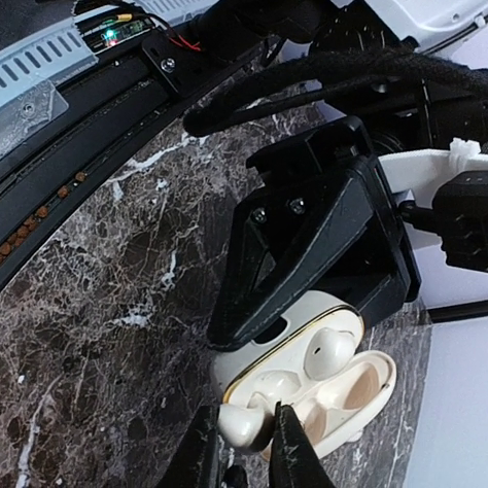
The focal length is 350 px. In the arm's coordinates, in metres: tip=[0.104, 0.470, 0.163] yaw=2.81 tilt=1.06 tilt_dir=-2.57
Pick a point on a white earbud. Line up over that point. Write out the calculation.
White earbud: pixel (332, 348)
Where the gripper would land: (244, 420)
Gap right in the image ≈ 0.017 m
Gap up in the image ≈ 0.021 m
Image right, in the arm's axes = (cos(yaw), sin(yaw)) = (cos(2.81), sin(2.81)) = (-0.946, 0.326)
Image up, in the arm's axes = (-sin(yaw), cos(yaw)) = (-0.326, -0.946)
Move = gap right · image right + gap up · image up = 0.017 · (-0.946, 0.326) + 0.021 · (-0.326, -0.946) = (-0.023, -0.014) m
New position = tip + move = (0.104, 0.470) + (-0.023, -0.014) = (0.081, 0.456) m
Distance to move = √((-0.023)² + (-0.014)²) = 0.027 m
Lined up already (within 0.02 m)? 0.027 ≥ 0.02, so no
